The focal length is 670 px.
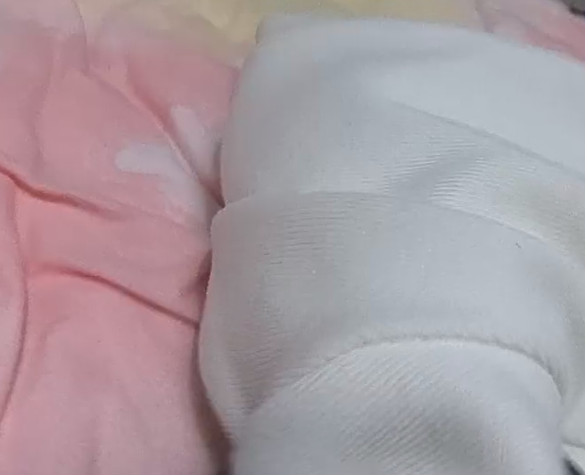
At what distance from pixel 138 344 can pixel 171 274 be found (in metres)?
0.033

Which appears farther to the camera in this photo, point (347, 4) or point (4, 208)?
point (347, 4)

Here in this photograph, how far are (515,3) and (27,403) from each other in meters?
0.525

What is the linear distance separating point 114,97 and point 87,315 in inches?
4.96

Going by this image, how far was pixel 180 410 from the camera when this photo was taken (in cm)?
20.9

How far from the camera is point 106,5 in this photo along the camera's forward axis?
0.364 meters

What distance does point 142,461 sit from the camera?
0.194m

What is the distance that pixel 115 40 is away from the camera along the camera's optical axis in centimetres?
34.4

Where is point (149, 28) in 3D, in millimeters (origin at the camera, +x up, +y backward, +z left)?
(117, -362, 83)

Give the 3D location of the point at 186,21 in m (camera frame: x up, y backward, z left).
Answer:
(0.126, -0.379, 0.065)

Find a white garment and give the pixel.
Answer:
(488, 232)

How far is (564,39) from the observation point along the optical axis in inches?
21.02

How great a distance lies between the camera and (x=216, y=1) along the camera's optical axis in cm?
40.7

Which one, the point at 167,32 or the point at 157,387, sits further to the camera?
the point at 167,32

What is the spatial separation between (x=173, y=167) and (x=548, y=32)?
395mm

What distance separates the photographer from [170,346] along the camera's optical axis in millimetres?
224

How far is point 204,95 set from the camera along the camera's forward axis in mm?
333
